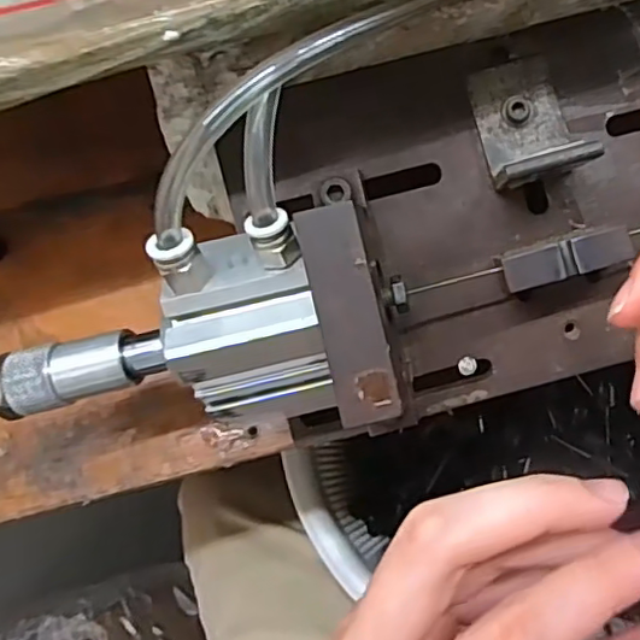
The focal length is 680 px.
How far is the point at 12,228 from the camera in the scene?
37.0 cm

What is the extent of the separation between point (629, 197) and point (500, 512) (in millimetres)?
165

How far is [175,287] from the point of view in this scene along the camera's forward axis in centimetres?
23.6

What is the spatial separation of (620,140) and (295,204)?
13.7 cm

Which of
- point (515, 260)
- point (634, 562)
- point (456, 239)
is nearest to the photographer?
point (634, 562)

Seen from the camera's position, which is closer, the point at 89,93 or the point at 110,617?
the point at 89,93

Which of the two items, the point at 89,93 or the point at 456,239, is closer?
the point at 456,239

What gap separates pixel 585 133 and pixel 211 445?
0.212 meters

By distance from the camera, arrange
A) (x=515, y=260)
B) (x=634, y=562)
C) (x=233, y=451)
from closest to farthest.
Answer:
(x=634, y=562)
(x=515, y=260)
(x=233, y=451)

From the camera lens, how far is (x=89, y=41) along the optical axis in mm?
212

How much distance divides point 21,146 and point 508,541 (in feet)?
1.071

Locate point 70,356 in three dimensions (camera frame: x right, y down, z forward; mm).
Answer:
(-84, 10, 266)

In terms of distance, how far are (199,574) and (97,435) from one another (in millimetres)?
215

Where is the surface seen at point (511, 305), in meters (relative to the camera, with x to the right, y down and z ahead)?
(0.082, -0.007, 0.274)

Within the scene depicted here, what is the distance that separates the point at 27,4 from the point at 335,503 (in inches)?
15.31

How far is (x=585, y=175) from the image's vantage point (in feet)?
0.860

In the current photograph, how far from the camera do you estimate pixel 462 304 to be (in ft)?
0.911

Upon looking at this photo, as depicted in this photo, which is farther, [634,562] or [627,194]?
[627,194]

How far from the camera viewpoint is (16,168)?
1.259ft

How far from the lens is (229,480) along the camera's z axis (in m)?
0.515

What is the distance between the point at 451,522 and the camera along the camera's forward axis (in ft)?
0.516

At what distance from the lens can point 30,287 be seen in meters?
0.358

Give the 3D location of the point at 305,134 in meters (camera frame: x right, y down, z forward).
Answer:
(-0.004, -0.082, 0.293)
